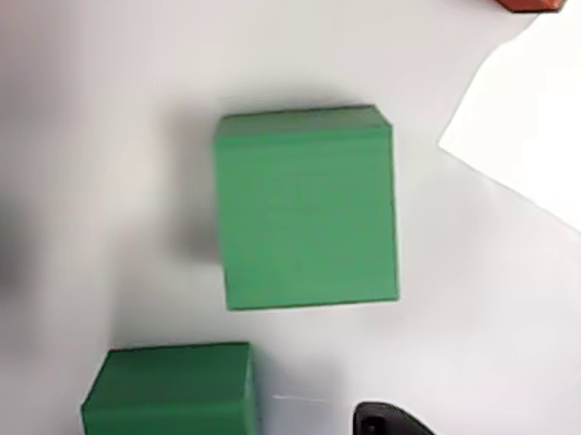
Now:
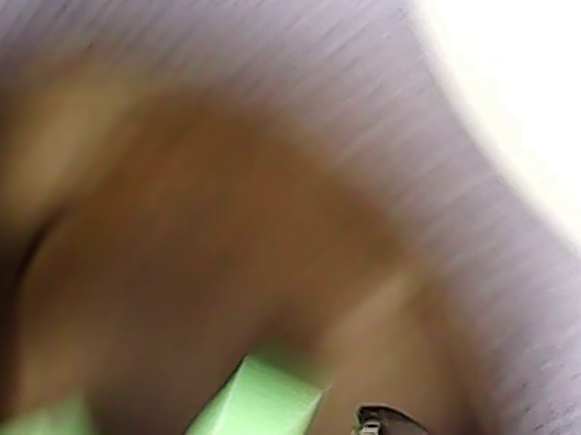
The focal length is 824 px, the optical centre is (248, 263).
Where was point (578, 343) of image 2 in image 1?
out of view
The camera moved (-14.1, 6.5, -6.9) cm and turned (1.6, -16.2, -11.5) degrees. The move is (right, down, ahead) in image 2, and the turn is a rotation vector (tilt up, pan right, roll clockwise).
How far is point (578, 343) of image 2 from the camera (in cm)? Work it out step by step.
In image 1: out of view, so can't triangulate
Estimated depth ≈ 21.7 cm
